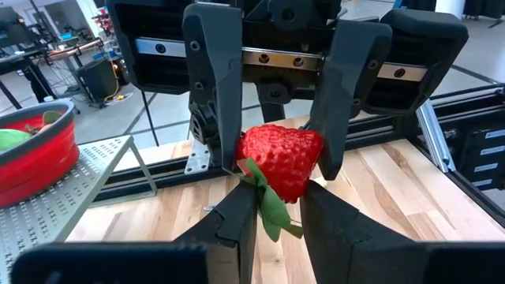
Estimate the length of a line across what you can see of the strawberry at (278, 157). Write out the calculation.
Actual span ≈ 3.0 cm
Edges: (238, 142), (311, 171)
Span in the image = √((311 - 238)² + (171 - 142)²) = 79 px
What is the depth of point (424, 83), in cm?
15.1
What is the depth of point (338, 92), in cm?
11.5
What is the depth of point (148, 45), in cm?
14.6
